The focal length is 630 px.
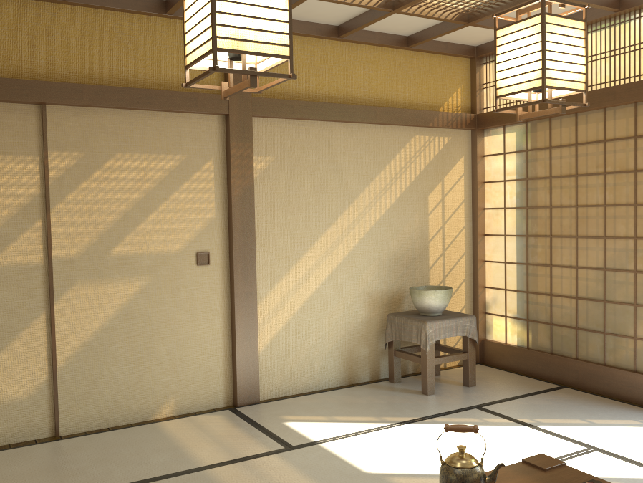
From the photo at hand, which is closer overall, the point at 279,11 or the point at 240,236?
the point at 279,11

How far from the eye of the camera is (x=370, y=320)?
5543 mm

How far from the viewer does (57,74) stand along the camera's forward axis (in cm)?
420

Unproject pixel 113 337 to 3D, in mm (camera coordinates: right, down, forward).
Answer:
(-1462, 677, 4427)

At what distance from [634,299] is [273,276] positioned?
9.00 feet

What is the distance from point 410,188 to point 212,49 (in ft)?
14.1

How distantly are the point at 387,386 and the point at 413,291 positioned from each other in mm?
833

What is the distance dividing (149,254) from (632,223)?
3582 mm

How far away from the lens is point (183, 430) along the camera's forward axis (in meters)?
4.32

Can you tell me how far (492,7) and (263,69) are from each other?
3.49 metres

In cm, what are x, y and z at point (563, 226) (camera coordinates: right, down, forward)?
(201, -13, 533)

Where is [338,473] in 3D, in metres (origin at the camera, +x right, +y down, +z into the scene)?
(0.09, 1.30, 3.56)

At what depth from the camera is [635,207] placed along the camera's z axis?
4.78 meters

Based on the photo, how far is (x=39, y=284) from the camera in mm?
4195

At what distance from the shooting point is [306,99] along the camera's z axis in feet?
16.9

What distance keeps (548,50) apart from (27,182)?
11.0 ft

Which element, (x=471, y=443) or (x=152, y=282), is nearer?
(x=471, y=443)

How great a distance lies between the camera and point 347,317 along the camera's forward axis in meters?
5.42

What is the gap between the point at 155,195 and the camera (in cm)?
456

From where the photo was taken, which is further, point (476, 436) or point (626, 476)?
point (476, 436)

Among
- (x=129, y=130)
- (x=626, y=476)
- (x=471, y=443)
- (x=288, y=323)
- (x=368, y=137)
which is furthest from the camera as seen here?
(x=368, y=137)

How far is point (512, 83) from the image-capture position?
225cm

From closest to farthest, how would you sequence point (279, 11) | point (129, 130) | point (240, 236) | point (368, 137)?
point (279, 11) → point (129, 130) → point (240, 236) → point (368, 137)
